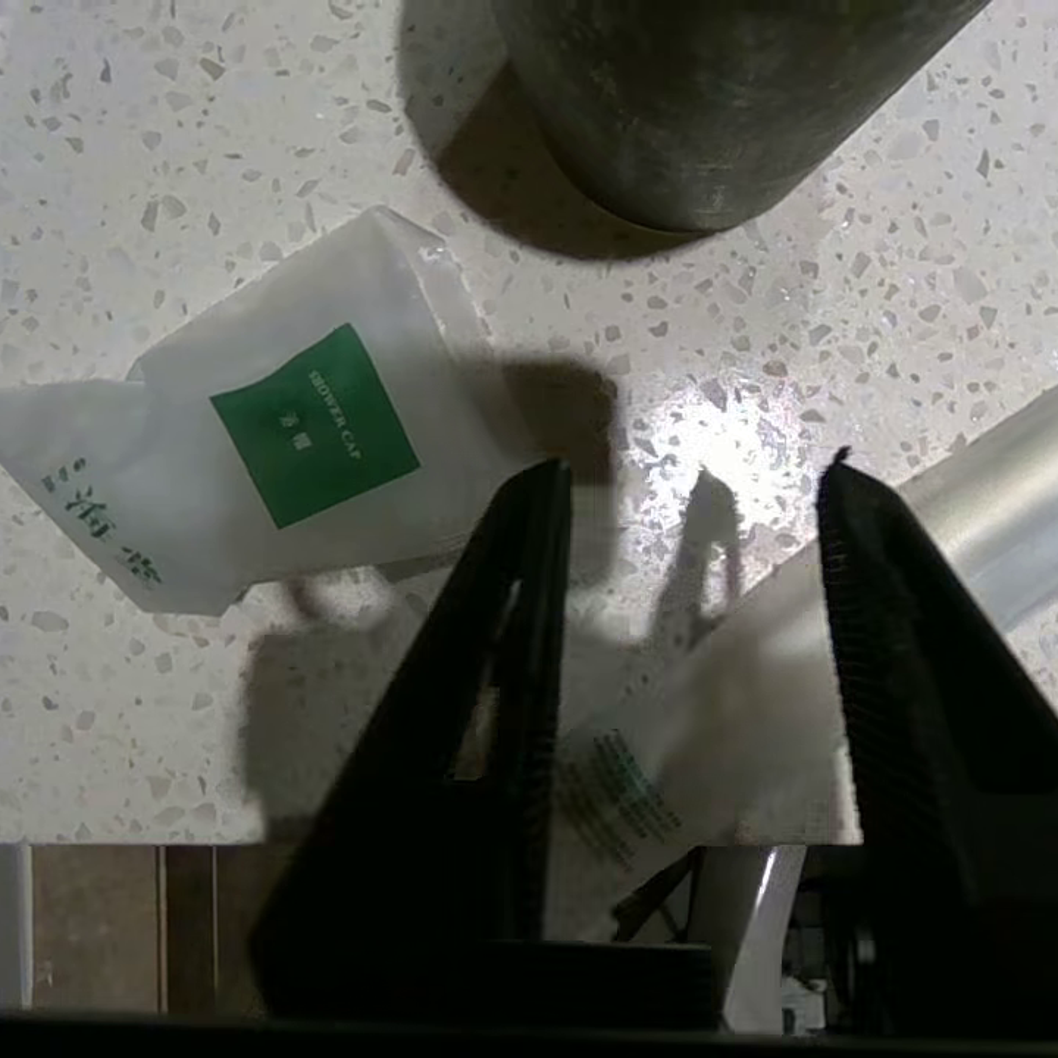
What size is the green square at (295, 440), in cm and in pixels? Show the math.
Physical span ≈ 2.7 cm
Edge pixels: (246, 466), (387, 393)
Apparent span = √((387 - 246)² + (466 - 393)²) = 159 px
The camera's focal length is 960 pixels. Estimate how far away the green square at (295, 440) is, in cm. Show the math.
Distance = focal length × physical span / apparent span = 960 × 2.7 / 159 = 16.3 cm
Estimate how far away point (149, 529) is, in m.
0.155
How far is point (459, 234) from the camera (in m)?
0.186
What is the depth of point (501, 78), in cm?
18.5
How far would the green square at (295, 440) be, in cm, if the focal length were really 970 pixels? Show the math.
Distance = focal length × physical span / apparent span = 970 × 2.7 / 159 = 16.5 cm
